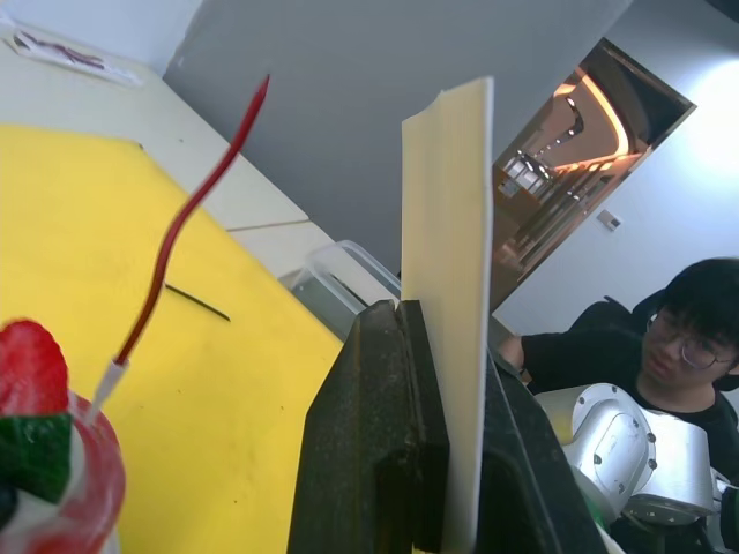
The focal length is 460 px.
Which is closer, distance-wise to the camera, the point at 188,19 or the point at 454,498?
the point at 454,498

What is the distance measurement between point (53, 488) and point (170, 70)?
0.879m

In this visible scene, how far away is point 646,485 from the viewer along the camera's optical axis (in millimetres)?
258

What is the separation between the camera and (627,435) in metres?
0.233

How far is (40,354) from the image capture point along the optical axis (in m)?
0.127

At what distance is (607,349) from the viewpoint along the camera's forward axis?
35.79 inches

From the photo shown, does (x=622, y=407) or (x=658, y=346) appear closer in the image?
(x=622, y=407)

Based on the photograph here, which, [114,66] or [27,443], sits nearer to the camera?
[27,443]

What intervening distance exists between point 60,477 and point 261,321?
0.842 ft

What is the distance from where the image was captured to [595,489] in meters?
0.214

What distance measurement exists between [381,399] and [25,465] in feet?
0.320

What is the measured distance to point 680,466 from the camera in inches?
10.37

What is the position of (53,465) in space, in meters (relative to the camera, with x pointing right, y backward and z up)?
(-0.077, -0.110, -0.045)

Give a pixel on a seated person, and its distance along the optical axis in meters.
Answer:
[680,336], 0.838 meters

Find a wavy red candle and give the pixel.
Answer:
[183, 218]

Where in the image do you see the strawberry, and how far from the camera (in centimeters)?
(29, 368), 12.3 centimeters

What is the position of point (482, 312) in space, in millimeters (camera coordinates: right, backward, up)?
(13, -54, -4)

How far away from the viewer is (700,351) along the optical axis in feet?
2.687

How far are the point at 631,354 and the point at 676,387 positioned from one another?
0.094 meters

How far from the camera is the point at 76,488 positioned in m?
0.121
